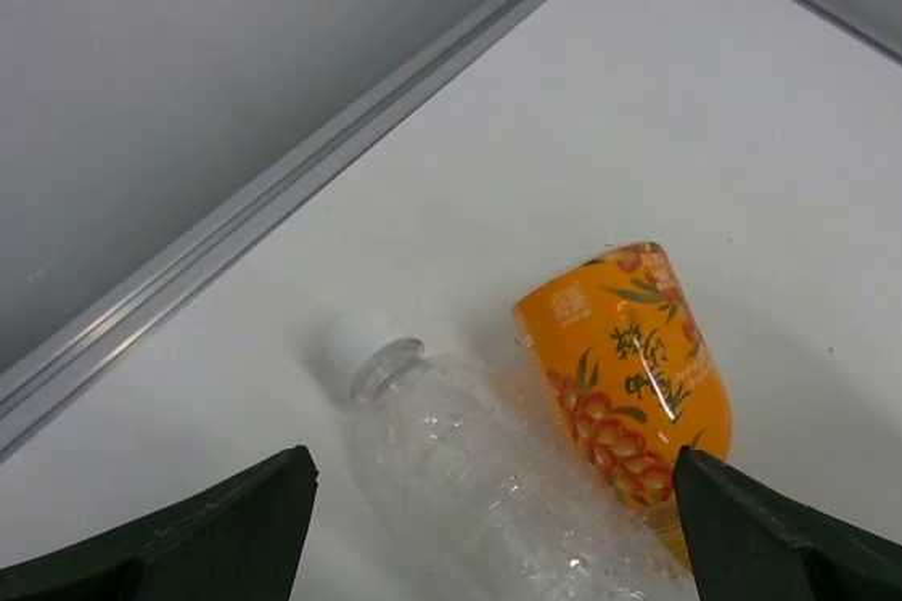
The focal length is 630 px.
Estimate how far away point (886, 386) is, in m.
0.300
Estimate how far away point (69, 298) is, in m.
0.345
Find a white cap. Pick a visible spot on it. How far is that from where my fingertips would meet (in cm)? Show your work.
Where the fingertips would meet: pixel (491, 464), depth ≈ 14.9 cm
White cap: pixel (359, 333), depth ≈ 22.6 cm
Ahead = object depth - fingertip depth = 22.6 - 14.9 = 7.7 cm
Right of the fingertips ≈ -5.1 cm
Down from the fingertips ≈ -3.8 cm
Distance = √(ahead² + right² + down²) = √(7.7² + (-5.1)² + (-3.8)²) = 10.0 cm
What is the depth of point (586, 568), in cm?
19.1
